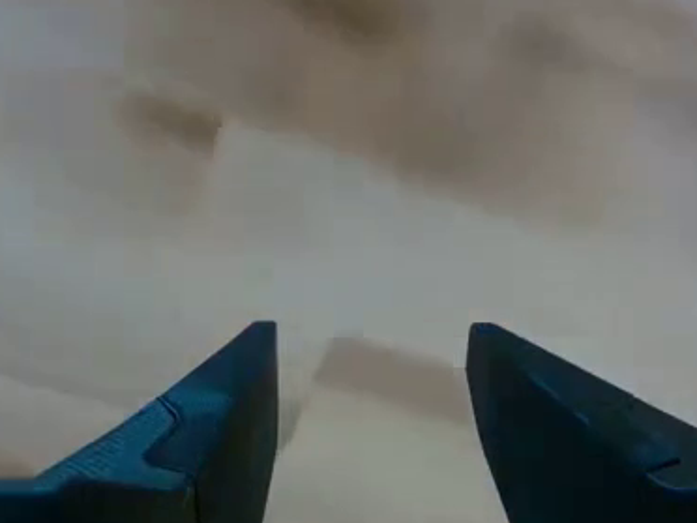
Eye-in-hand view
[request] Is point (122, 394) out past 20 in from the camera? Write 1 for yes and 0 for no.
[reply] 0
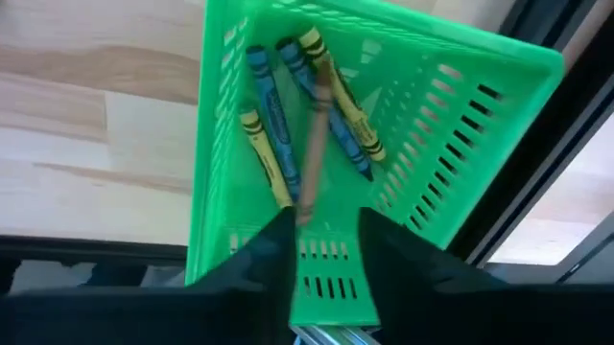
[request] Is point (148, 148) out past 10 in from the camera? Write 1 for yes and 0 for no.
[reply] 0
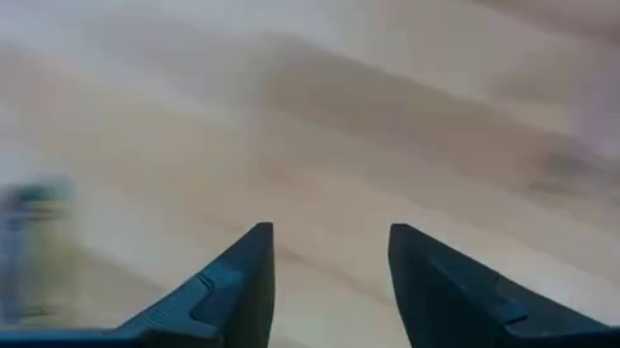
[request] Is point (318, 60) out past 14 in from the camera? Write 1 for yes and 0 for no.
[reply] 0
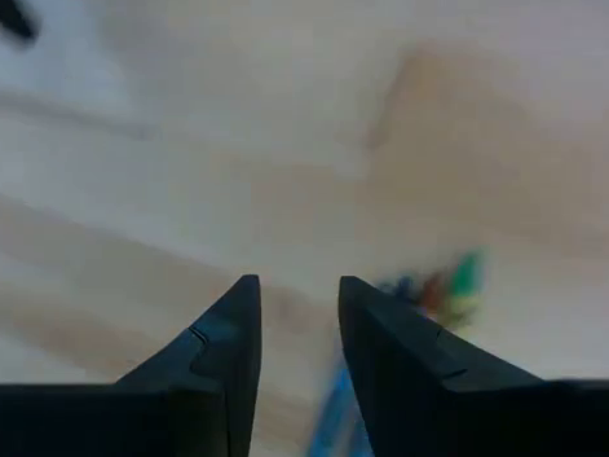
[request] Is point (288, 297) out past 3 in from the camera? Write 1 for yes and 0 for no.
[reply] 1
